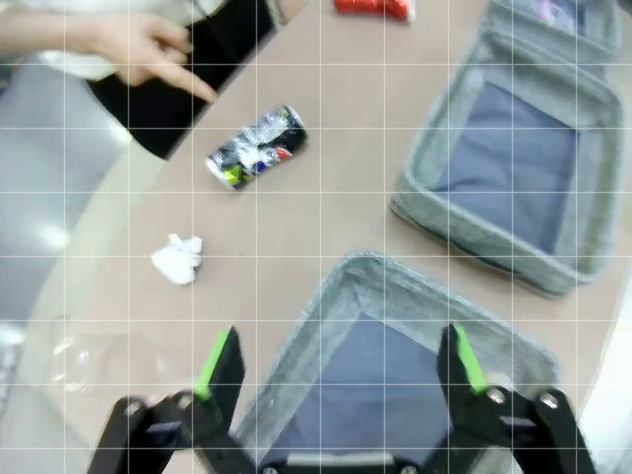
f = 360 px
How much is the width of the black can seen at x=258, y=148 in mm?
53 mm.
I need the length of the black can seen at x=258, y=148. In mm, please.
113 mm.
